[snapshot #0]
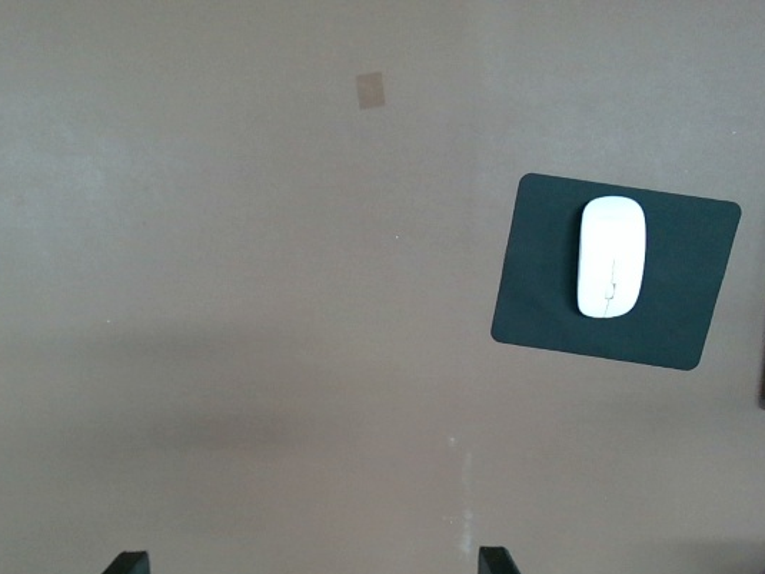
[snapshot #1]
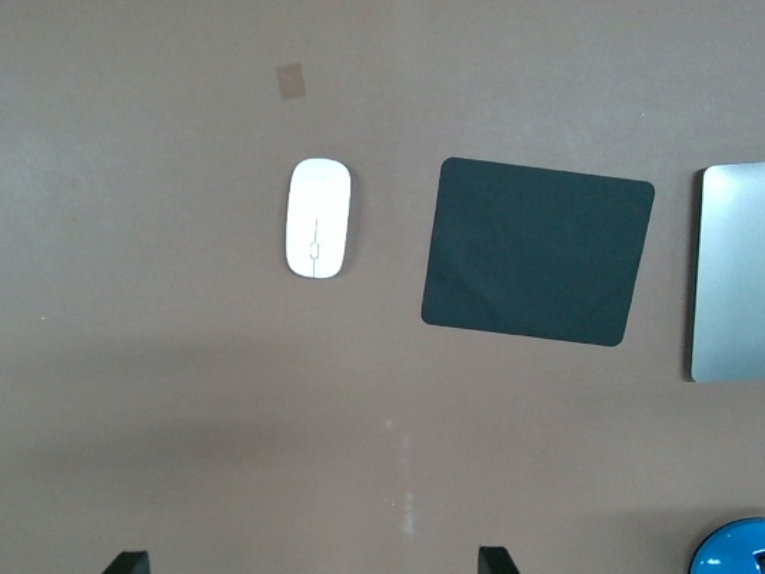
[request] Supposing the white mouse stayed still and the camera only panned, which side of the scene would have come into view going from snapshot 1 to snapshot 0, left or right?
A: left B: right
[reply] A
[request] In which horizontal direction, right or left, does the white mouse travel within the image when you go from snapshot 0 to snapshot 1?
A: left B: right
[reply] A
